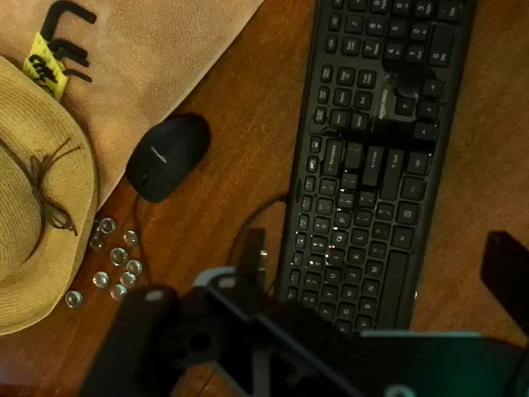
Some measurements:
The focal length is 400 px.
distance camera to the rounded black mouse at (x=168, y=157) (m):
0.412
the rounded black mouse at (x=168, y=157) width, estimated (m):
0.060
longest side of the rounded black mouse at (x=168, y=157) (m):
0.107
